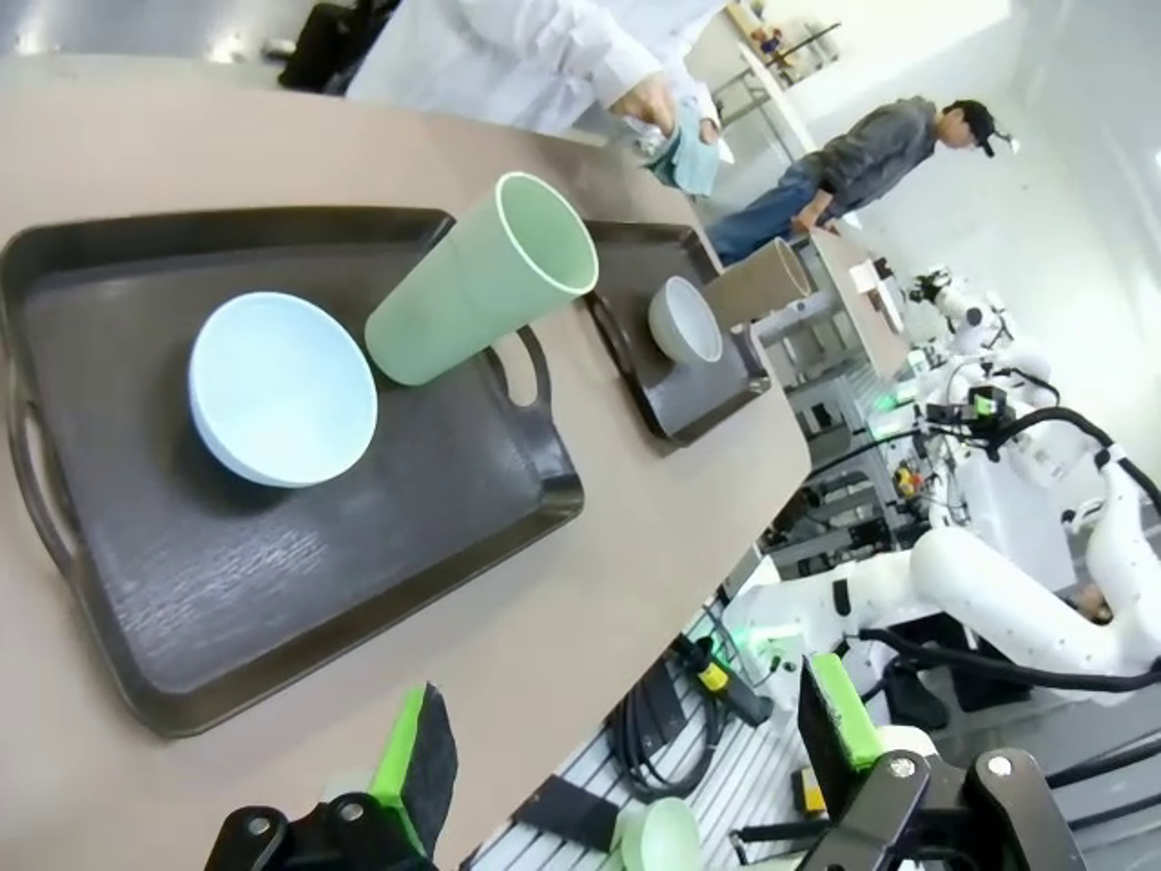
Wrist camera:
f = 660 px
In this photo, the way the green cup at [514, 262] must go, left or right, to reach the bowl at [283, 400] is left.
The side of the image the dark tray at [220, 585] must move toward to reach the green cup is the right.
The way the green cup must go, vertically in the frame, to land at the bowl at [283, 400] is down.
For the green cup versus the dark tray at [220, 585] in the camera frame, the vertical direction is up.
